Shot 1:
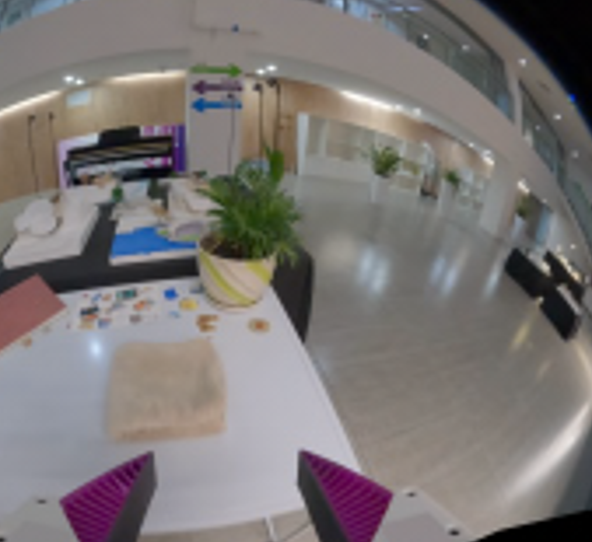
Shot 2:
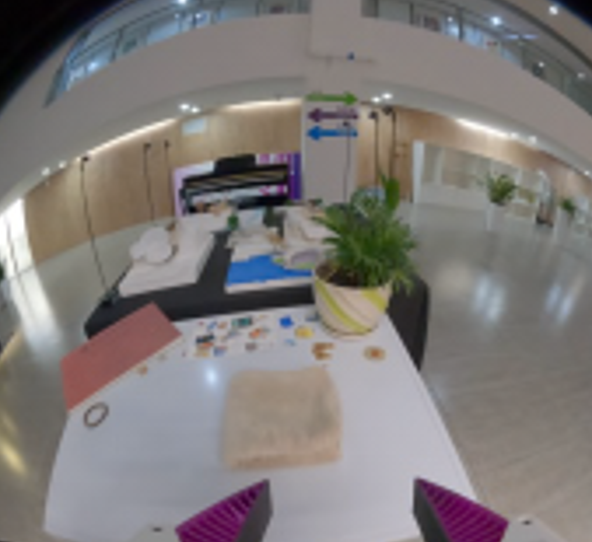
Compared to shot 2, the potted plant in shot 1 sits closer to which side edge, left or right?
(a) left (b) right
(a)

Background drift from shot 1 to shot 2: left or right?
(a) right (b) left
(a)

